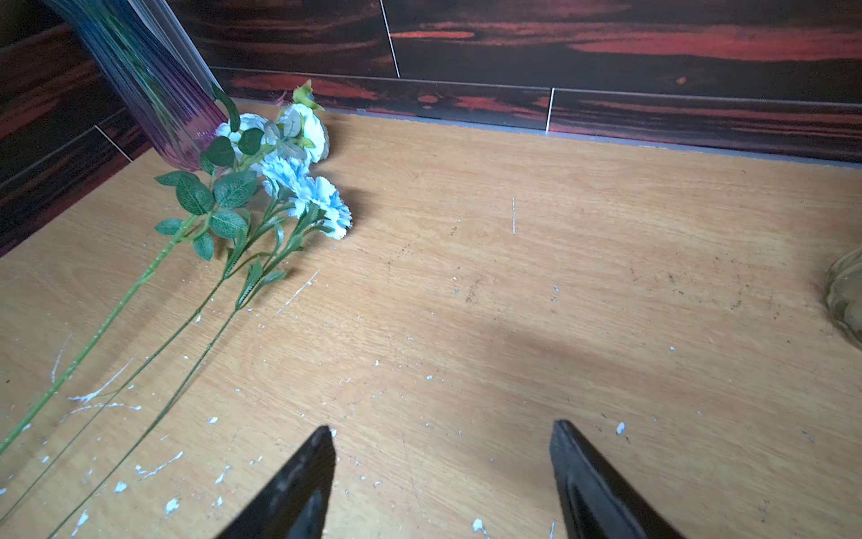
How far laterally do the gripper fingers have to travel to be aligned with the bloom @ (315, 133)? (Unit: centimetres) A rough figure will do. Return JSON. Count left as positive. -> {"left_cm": 17}
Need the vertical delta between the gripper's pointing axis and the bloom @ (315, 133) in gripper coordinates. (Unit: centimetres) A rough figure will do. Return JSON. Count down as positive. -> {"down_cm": -6}
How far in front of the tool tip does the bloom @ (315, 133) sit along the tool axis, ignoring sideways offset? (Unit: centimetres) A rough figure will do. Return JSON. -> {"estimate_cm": 37}
